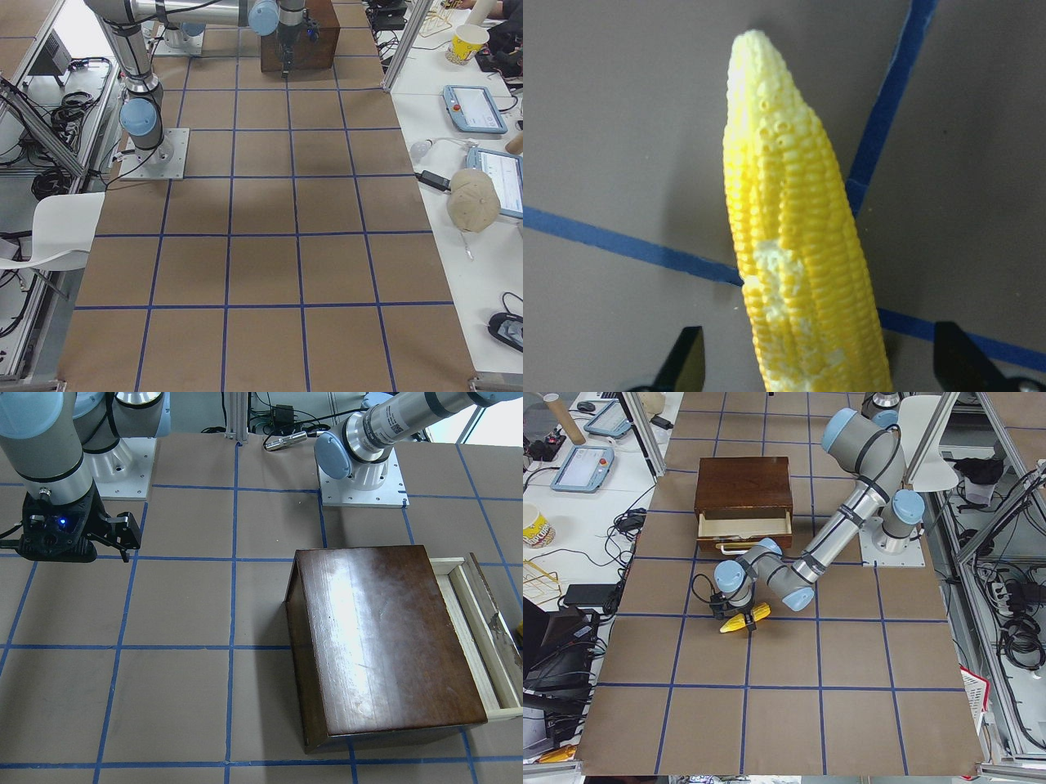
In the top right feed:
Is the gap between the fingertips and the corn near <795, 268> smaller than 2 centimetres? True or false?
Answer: false
